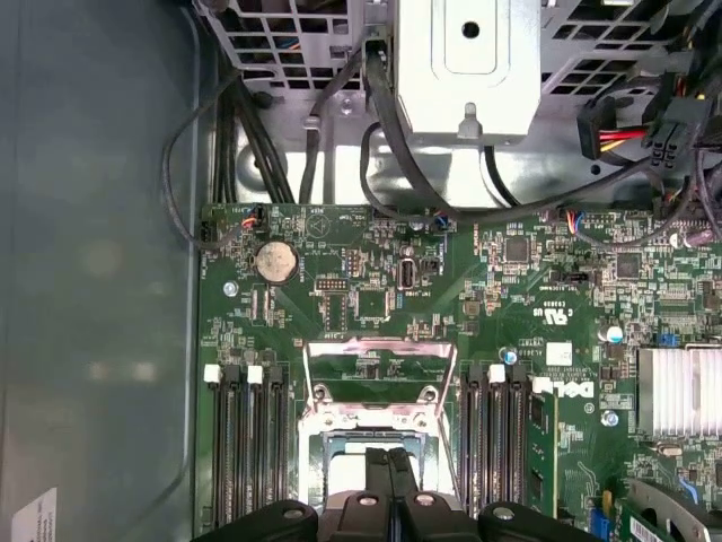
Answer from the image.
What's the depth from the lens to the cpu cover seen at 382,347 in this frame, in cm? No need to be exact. That's 23 cm.
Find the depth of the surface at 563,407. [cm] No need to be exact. Around 23 cm.
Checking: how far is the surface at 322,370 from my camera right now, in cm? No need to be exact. I'd estimate 23 cm.
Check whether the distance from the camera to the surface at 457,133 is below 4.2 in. No.
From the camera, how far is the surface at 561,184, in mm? Roughly 244 mm from the viewpoint.
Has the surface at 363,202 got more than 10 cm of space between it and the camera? Yes.
